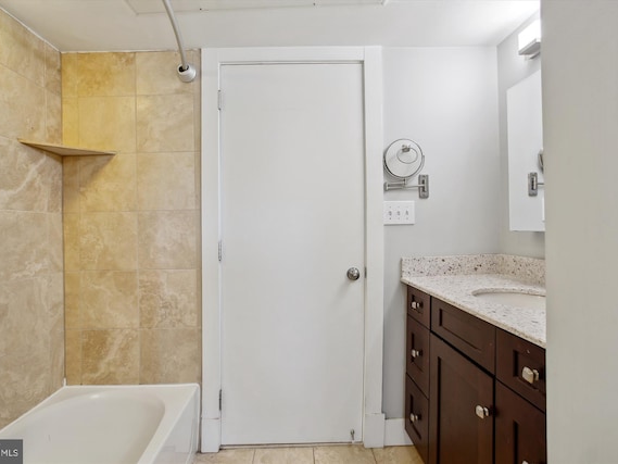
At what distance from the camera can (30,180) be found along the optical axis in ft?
4.33

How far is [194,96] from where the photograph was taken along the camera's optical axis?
1.55 meters

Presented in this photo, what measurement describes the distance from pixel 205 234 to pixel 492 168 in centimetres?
159

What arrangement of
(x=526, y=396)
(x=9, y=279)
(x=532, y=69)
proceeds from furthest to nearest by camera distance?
1. (x=532, y=69)
2. (x=9, y=279)
3. (x=526, y=396)

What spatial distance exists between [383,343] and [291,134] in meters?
1.24

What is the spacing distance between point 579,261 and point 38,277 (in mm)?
1913

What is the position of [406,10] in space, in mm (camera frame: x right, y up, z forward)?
(434, 993, 1348)

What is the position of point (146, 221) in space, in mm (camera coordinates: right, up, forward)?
(-869, 58, 1529)

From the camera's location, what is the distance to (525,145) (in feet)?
4.91

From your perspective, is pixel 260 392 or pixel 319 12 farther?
pixel 260 392

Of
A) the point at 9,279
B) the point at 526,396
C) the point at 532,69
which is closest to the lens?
the point at 526,396

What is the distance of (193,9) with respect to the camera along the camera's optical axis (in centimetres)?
128

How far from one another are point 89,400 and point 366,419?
56.2 inches

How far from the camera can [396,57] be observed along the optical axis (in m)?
1.63

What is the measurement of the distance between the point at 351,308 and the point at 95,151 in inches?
60.1

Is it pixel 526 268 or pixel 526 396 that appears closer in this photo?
pixel 526 396

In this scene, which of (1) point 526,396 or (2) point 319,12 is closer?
(1) point 526,396

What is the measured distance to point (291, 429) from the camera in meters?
1.58

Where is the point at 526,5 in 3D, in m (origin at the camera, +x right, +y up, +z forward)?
(0.96, 1.01, 1.36)

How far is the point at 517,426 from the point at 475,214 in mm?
1086

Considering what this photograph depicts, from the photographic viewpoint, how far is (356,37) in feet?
4.98

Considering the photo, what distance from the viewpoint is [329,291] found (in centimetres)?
159

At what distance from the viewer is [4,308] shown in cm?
119
